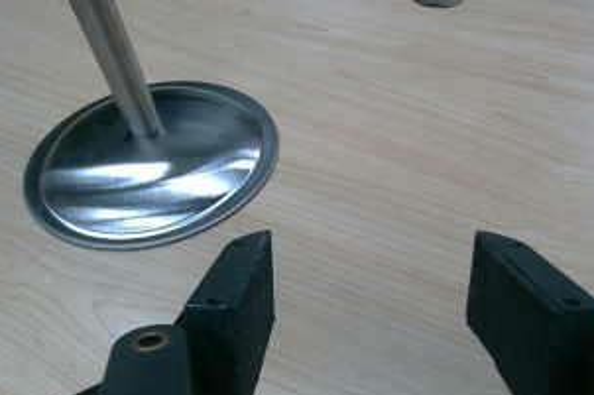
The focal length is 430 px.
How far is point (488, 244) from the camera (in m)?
0.095
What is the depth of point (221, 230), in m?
0.222
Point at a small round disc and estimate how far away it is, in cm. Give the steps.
Location: (126, 191)
Edge pixels: (26, 200), (276, 132)
Size in the image = sqrt((276 - 26)**2 + (200 - 132)**2) = 259 px
Actual size ~ 14.4 cm
Distance = focal length * actual size / size in the image = 430 * 14.4 / 259 = 23.9 cm
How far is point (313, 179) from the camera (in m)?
0.244
